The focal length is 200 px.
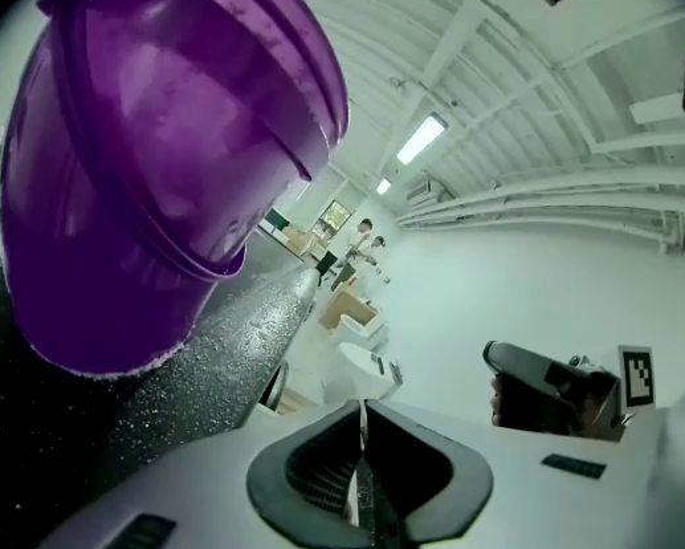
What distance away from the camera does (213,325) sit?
160 millimetres

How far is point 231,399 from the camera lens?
11.4 centimetres

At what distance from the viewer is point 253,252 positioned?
36.5 centimetres

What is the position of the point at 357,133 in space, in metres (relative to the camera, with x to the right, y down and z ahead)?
(0.237, -2.664, 3.416)

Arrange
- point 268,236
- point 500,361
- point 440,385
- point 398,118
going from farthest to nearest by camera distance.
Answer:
point 398,118 > point 440,385 > point 268,236 > point 500,361

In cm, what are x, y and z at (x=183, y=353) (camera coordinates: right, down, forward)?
(-11.7, 5.3, 11.8)

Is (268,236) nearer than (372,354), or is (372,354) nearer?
(268,236)

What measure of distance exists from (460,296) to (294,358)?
1.83 metres

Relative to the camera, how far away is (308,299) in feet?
1.12

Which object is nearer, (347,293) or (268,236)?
(268,236)

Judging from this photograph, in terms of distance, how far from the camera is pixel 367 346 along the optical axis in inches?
95.61

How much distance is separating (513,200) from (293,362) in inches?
104.62

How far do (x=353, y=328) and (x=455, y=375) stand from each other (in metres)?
1.43

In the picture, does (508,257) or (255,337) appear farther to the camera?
(508,257)

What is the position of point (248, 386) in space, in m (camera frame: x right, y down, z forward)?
(-0.074, 0.084, 0.132)

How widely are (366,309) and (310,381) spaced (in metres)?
1.36

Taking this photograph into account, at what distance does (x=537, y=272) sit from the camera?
1.19 m

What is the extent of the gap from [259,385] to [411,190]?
4.20 metres

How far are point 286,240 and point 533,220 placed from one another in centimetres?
332.3

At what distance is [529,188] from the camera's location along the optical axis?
3.813 ft

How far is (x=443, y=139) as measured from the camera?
1.83m

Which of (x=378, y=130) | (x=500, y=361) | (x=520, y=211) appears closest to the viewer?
(x=500, y=361)

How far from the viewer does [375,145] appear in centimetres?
336.8
